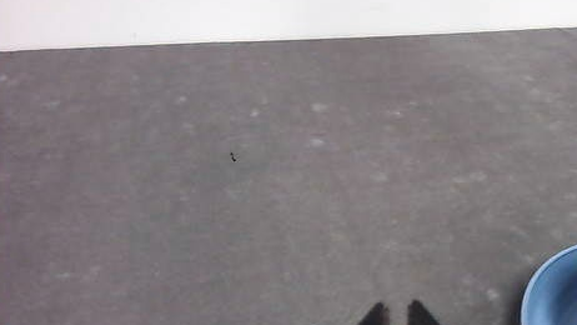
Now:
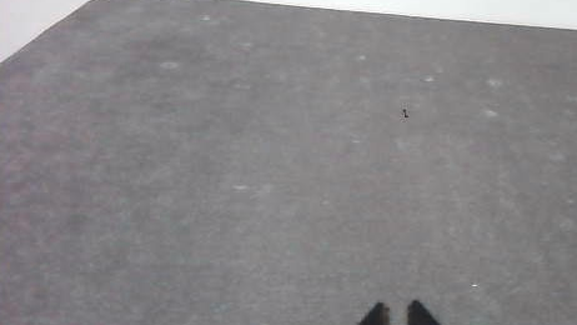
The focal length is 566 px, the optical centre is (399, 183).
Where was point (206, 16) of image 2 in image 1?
[2, 75]
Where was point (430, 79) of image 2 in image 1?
[255, 113]
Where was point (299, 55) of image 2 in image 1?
[113, 107]
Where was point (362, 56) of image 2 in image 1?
[183, 98]
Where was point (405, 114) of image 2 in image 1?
[233, 157]
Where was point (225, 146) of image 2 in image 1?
[42, 232]
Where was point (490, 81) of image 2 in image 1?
[314, 106]
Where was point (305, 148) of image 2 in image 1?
[131, 216]
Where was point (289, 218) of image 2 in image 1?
[121, 299]
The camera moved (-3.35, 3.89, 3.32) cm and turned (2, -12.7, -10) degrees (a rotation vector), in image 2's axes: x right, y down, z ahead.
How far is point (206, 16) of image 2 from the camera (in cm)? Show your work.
Match in image 1: (2, 75)
Lens distortion: small
With the camera's turn undone = (2, 75) rotated by (-2, 12.7, 10) degrees = (187, 57)
Parallax in y = 57 - 16 = 41 px
Pixels from centre = 57 - 183 = -126 px
Depth = (focal length · move down - pixels from centre · move ahead) / parallax = (566 · 3.89 - (-126) · 3.32) / 41 = (2201.74 - (-418.32)) / 41 = 2620.06 / 41 = 63.9 cm
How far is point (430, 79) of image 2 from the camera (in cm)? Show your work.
Match in image 1: (255, 113)
Lens distortion: small
With the camera's turn undone = (255, 113) rotated by (-2, 12.7, 10) degrees = (395, 122)
Parallax in y = 122 - 79 = 43 px
Pixels from centre = 122 - 183 = -61 px
Depth = (focal length · move down - pixels from centre · move ahead) / parallax = (566 · 3.89 - (-61) · 3.32) / 43 = (2201.74 - (-202.52)) / 43 = 2404.26 / 43 = 55.9 cm
